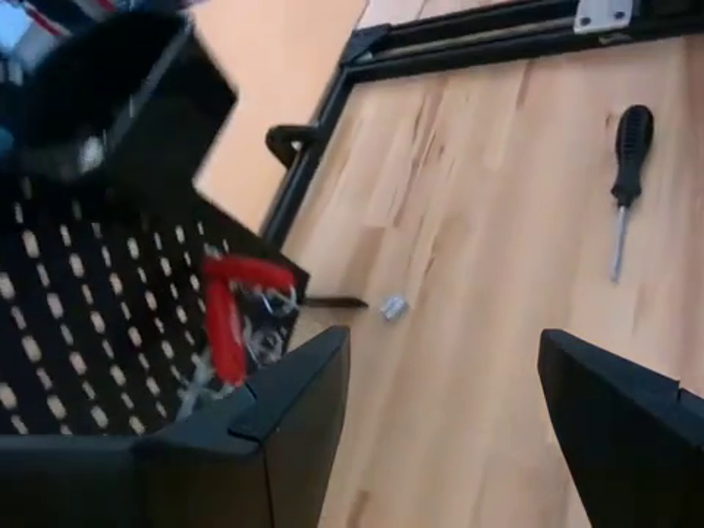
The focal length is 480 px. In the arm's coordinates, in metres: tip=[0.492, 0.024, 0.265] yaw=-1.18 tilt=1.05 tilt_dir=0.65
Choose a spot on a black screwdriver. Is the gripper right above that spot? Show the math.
Black screwdriver: pixel (635, 126)
Spot straight below the gripper: (591, 520)
Gap right in the picture ≈ 0.102 m
Gap up in the picture ≈ 0.267 m
Picture right, in the arm's axes = (cos(yaw), sin(yaw)) = (cos(-1.18), sin(-1.18)) = (0.381, -0.925)
Picture up, in the arm's axes = (-sin(yaw), cos(yaw)) = (0.925, 0.381)
Move = gap right × picture right + gap up × picture up = 0.102 × (0.381, -0.925) + 0.267 × (0.925, 0.381) = (0.286, 0.007) m
Target = tip + move = (0.492, 0.024) + (0.286, 0.007) = (0.778, 0.031) m
Distance to move = √(0.286² + 0.007²) = 0.286 m
Lined up (within 0.02 m)? 0.286 ≥ 0.02, so no
